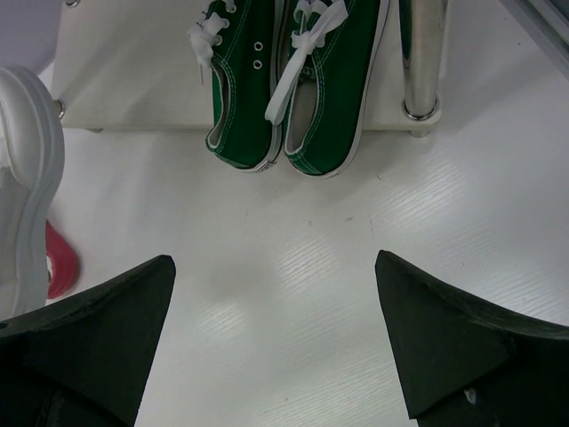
If I want to set a napkin beside the green sneaker at (x=316, y=102) on the side away from the white sneaker at (x=32, y=151), which side of the green sneaker at (x=316, y=102) is that in the image, left or right?
Answer:
right
Should the operator aim the camera further left or right to push the white sneaker at (x=32, y=151) out of the frame sooner?
Answer:
right
